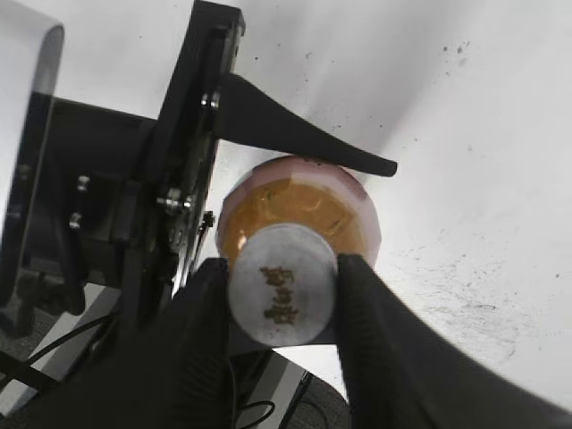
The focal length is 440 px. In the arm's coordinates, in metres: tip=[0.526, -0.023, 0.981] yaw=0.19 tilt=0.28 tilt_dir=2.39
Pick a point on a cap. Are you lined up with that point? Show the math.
Cap: pixel (281, 284)
Going straight down, the gripper lands at: (283, 289)
Error right in the image ≈ 0.001 m
Error up in the image ≈ 0.006 m
Image right, in the arm's axes = (cos(yaw), sin(yaw)) = (cos(0.19), sin(0.19)) = (0.982, 0.189)
Image up, in the arm's axes = (-sin(yaw), cos(yaw)) = (-0.189, 0.982)
Move = error right × image right + error up × image up = 0.001 × (0.982, 0.189) + 0.006 × (-0.189, 0.982) = (0.000, 0.006) m
Goal = tip + move = (0.526, -0.023) + (0.000, 0.006) = (0.526, -0.017) m
Distance to move = √(0.000² + 0.006²) = 0.006 m
Lined up (within 0.02 m)? 0.006 < 0.02, so yes
